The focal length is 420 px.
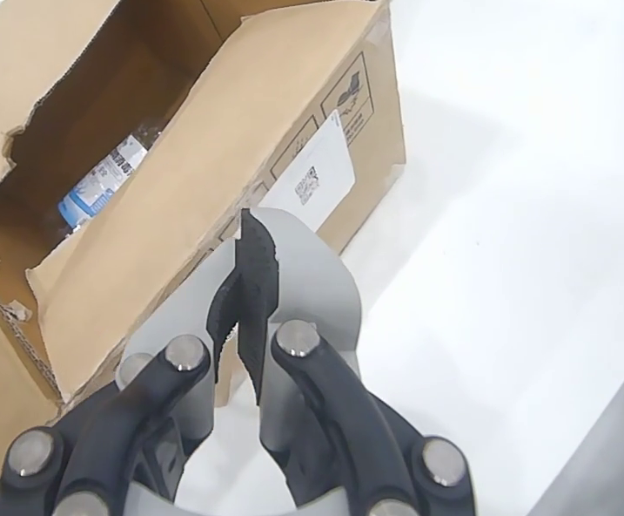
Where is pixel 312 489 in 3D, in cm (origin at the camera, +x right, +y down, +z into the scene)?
(0.0, 4.5, 8.2)

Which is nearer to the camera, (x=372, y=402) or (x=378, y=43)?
(x=372, y=402)

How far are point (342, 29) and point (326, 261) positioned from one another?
0.141 meters

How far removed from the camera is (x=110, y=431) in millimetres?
66

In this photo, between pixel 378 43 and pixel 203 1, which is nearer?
pixel 378 43

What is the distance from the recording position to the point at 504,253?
0.989 ft

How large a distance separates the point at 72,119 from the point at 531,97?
1.411 ft

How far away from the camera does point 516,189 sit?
1.020 feet

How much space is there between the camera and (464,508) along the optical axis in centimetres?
6.9

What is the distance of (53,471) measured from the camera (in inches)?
2.45

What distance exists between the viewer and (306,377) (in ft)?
0.267

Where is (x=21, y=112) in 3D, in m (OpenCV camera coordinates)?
(-0.202, -0.101, 0.258)

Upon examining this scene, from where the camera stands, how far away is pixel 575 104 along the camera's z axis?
31.7cm

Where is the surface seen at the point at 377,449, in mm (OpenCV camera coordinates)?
(10, 31, 71)

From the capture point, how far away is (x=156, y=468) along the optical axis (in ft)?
0.241

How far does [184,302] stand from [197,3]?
0.281 metres

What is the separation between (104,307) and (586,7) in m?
0.409

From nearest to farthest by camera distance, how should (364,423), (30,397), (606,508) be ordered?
(364,423)
(30,397)
(606,508)

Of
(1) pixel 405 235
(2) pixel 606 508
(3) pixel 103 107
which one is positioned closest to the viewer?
(1) pixel 405 235

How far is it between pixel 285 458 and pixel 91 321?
0.465 ft

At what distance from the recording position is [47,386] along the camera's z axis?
180mm

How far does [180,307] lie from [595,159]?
1.029 feet

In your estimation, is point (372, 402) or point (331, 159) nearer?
point (372, 402)
